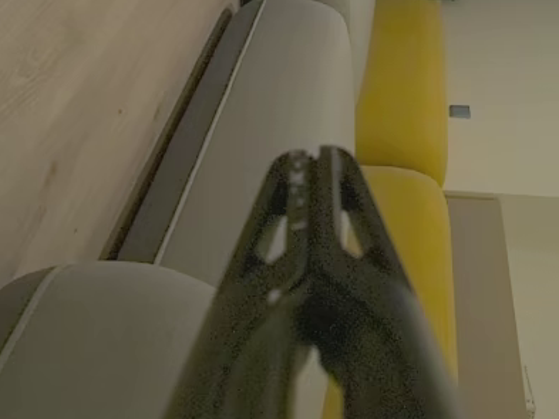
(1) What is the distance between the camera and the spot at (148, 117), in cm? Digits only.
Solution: 138.3
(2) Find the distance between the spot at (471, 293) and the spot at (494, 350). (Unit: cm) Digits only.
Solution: 22.1
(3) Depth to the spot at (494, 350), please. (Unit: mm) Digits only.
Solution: 2314
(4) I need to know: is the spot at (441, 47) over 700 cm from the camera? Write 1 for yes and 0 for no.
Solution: 0
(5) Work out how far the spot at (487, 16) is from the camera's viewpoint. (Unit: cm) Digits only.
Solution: 379.1
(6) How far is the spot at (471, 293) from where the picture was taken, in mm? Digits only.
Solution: 2460
